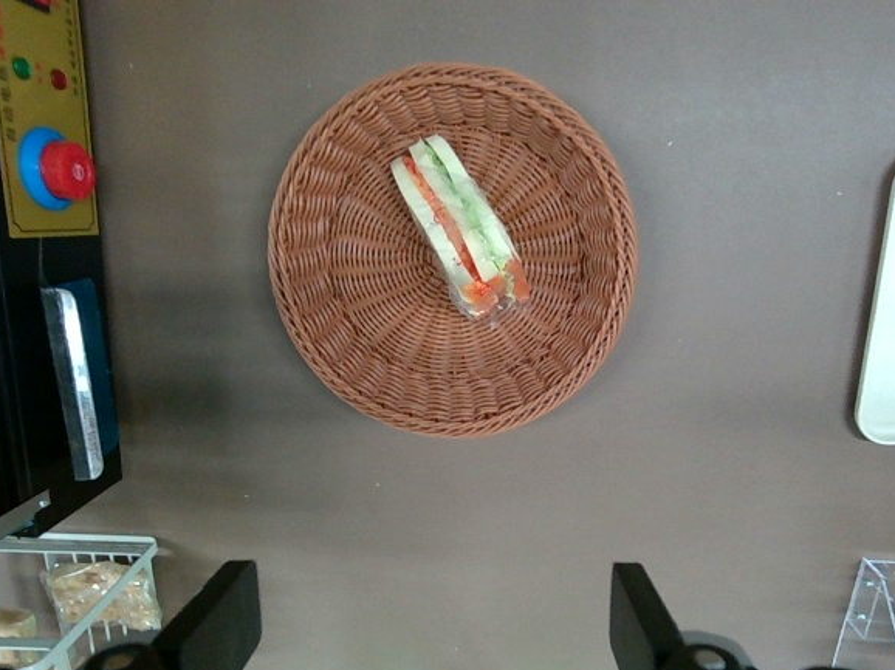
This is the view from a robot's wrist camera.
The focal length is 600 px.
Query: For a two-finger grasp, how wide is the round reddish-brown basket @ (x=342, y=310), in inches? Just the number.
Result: 11.4
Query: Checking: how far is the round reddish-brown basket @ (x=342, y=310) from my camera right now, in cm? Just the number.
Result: 53.2
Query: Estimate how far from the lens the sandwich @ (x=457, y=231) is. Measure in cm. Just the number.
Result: 42.7
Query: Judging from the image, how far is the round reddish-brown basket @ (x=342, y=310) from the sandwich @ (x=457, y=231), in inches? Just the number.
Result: 6.1
